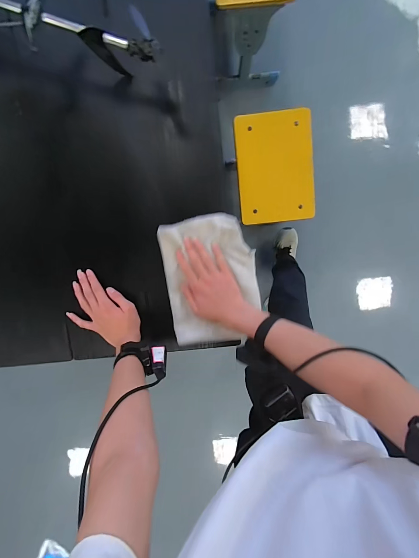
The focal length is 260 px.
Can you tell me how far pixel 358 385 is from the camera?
0.31m

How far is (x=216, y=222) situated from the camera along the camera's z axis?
51.9 cm

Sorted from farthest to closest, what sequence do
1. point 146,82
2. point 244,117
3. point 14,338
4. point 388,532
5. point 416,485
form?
point 244,117 > point 14,338 > point 146,82 > point 416,485 > point 388,532

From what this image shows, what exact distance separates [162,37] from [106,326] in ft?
1.78

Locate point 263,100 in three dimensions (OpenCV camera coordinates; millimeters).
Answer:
(236, -787, 1164)

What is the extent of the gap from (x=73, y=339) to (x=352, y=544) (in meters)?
0.56

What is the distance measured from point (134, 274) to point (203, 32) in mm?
460

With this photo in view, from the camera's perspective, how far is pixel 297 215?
85.9cm

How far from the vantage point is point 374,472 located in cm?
25.4

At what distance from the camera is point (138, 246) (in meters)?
0.55

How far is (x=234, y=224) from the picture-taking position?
519 millimetres

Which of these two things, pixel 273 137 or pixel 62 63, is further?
pixel 273 137

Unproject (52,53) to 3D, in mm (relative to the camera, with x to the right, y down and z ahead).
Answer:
(-288, -415, 488)

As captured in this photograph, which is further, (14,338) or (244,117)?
(244,117)

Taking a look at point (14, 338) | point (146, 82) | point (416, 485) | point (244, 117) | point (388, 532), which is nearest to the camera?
point (388, 532)

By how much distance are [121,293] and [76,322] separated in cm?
11.4

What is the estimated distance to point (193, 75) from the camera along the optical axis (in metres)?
0.49

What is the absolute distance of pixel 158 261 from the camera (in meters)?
0.55

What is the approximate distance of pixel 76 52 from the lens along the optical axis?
496mm

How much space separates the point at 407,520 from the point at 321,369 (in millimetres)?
174

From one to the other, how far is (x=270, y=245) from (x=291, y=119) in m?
0.54

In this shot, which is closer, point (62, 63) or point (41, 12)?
point (41, 12)

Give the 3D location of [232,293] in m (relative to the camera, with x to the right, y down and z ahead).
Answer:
(0.046, 0.028, 0.517)
